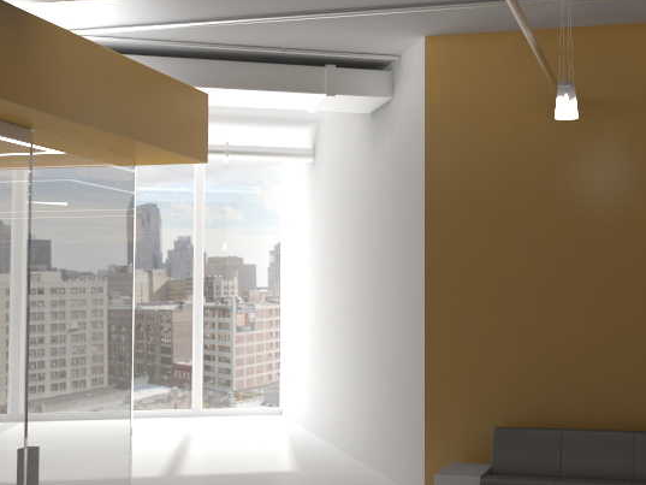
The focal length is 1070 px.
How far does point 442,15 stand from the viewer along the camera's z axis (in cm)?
964

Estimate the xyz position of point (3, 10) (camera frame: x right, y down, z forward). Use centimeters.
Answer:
(-222, -161, 755)

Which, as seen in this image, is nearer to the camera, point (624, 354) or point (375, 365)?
point (624, 354)

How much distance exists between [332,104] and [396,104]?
881 millimetres

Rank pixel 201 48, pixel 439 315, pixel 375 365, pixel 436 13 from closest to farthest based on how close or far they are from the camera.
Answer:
pixel 436 13 → pixel 439 315 → pixel 201 48 → pixel 375 365

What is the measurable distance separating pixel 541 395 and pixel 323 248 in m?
5.66

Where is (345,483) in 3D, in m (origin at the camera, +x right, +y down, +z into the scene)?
(0.24, 2.53, 11.19)

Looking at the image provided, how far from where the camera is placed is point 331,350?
14.3 m

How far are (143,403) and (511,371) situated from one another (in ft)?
29.8

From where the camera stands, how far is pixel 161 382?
17689 mm

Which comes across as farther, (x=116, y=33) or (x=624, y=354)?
(x=116, y=33)

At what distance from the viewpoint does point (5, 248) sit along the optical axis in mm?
8400

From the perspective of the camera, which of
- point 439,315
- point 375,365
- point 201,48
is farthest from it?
point 375,365

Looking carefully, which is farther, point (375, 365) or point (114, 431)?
point (375, 365)

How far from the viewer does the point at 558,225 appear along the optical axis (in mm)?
9918

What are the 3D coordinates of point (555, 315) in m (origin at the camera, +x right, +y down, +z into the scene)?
(2.17, 0.69, 9.88)

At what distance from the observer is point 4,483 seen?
27.4ft

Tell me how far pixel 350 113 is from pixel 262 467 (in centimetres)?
449

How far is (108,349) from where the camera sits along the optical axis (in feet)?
32.3

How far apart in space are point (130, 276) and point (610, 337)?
4.55 m

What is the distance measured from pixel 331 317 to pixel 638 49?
19.9 ft

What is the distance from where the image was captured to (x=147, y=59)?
1101 centimetres

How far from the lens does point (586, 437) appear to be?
30.7 feet
